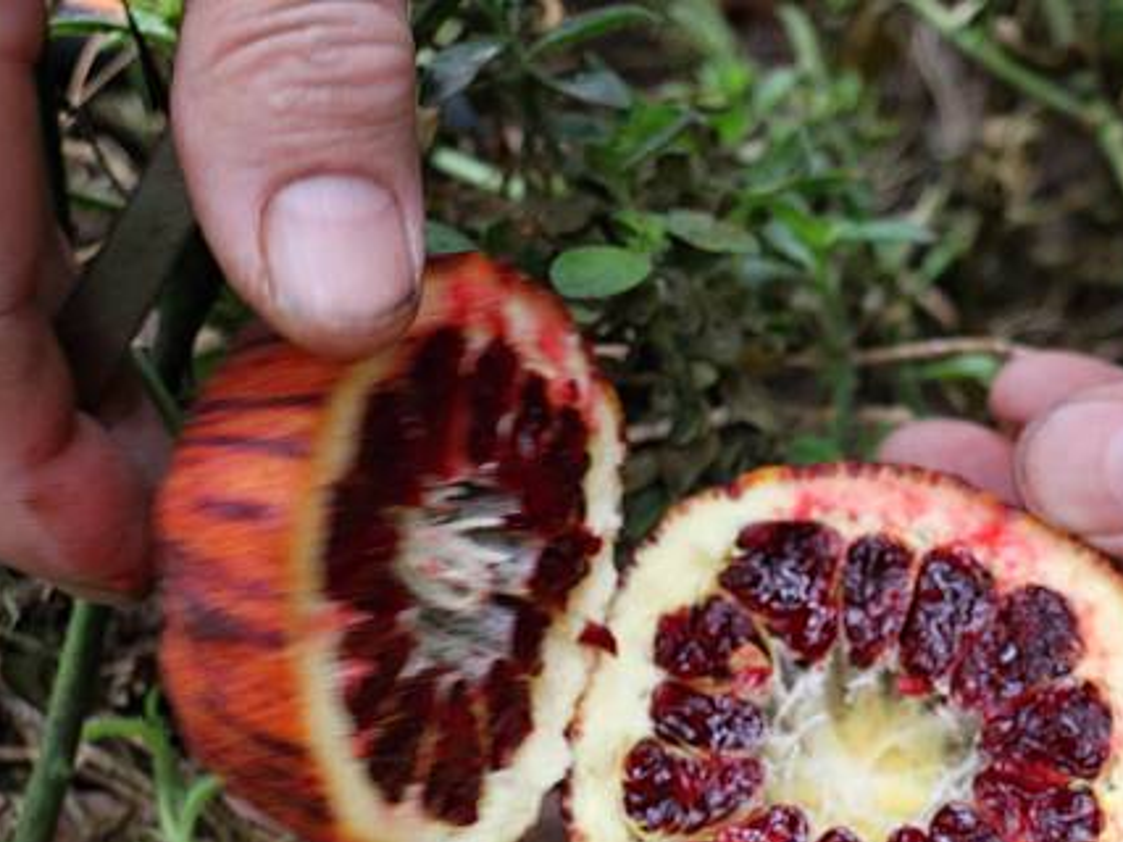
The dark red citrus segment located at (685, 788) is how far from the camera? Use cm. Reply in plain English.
About 35.3 cm.

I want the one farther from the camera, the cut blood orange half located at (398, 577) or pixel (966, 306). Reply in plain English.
Pixel (966, 306) is more distant.

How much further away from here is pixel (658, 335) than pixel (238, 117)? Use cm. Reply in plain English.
That's about 7.5 cm.

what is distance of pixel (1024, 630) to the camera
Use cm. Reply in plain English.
Depth: 35.5 cm.

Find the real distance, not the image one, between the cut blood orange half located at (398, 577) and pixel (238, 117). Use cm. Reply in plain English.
Approximately 6.0 cm.

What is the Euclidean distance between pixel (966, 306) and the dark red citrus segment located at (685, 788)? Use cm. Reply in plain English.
Somewhere around 12.6 cm.

